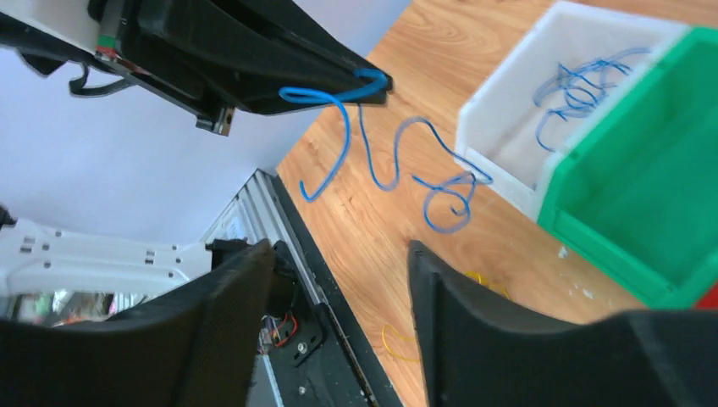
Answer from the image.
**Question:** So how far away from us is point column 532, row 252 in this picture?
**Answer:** 35.8 cm

